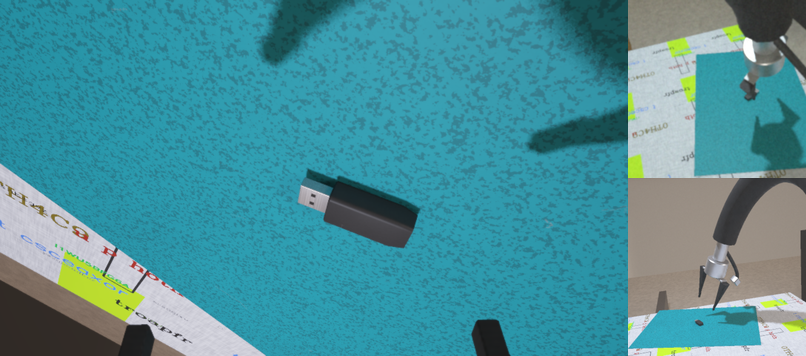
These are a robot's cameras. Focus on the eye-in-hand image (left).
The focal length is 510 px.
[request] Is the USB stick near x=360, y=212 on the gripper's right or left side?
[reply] Right.
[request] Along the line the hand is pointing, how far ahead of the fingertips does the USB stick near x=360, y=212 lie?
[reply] 2.4 inches.
